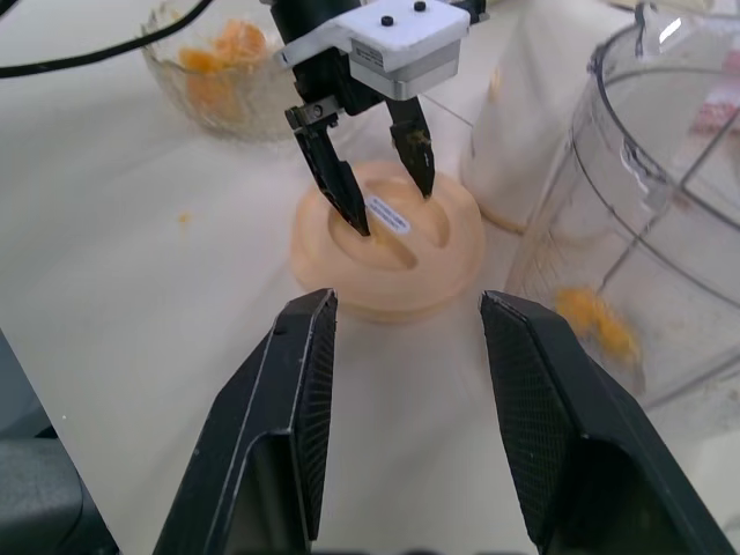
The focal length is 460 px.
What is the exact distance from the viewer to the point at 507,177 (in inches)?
12.15

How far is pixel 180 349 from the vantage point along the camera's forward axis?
265 millimetres

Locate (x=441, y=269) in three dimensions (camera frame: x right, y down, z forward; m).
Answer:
(0.049, -0.006, 0.291)

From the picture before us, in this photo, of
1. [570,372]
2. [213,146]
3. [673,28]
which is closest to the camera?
[570,372]

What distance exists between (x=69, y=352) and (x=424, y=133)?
0.25 metres

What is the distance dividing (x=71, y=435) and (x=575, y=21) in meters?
0.35

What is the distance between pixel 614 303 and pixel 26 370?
296 mm

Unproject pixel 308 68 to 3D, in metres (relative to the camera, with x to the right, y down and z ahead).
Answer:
(-0.029, -0.109, 0.235)

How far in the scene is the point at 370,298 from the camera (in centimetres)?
27.7

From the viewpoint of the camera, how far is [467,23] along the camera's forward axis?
18.9cm

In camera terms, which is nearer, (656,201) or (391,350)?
(656,201)

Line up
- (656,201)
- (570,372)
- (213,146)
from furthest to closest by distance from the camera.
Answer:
(213,146) → (656,201) → (570,372)

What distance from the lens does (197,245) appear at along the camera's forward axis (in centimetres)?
31.0

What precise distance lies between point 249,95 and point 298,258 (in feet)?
0.45

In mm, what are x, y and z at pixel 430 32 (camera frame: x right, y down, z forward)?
(27, -100, 182)

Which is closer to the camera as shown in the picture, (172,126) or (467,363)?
(467,363)

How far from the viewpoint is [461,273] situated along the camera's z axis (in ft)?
0.96

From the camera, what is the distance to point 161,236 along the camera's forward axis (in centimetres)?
31.3

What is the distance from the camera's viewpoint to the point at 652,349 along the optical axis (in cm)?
15.4

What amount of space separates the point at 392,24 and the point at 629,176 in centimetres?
11.8

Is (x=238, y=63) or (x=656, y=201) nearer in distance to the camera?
(x=656, y=201)

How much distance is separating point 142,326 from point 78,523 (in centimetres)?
20.3

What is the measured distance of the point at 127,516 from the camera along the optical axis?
0.22 m
